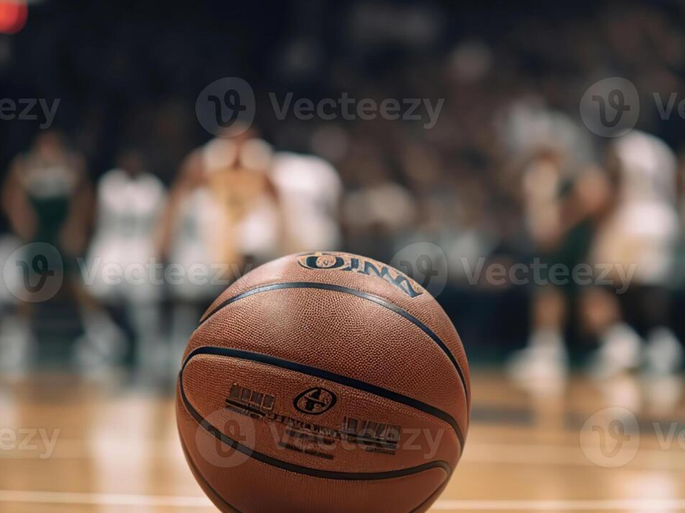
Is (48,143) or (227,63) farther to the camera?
(227,63)

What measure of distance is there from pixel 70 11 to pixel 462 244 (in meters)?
6.97

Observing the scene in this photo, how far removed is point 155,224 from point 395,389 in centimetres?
1322

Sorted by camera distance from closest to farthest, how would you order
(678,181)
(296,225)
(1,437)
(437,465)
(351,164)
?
1. (437,465)
2. (1,437)
3. (296,225)
4. (678,181)
5. (351,164)

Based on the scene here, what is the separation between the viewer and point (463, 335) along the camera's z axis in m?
18.3

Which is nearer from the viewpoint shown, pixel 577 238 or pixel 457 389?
pixel 457 389

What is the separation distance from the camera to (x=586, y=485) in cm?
606

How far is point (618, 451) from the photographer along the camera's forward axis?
742 cm

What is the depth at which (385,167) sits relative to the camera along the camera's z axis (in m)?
21.6

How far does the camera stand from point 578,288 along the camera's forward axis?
1685cm

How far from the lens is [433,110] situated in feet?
70.3

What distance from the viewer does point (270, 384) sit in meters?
3.99

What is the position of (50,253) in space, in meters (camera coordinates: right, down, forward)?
(-3.23, -0.03, 17.86)

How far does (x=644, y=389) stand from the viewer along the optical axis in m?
12.0

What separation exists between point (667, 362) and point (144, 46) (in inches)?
434

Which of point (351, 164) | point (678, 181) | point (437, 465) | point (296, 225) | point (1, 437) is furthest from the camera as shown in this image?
point (351, 164)

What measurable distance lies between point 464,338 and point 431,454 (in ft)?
46.8

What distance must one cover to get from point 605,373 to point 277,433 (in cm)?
1060

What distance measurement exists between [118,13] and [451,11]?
4733 millimetres

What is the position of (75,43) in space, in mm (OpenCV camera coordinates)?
(-3705, -2957, 22426)

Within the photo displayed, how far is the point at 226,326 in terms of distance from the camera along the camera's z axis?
13.7 ft

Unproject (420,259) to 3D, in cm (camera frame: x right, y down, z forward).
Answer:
(93, 3, 1924)

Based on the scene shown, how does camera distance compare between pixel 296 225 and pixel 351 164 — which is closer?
pixel 296 225
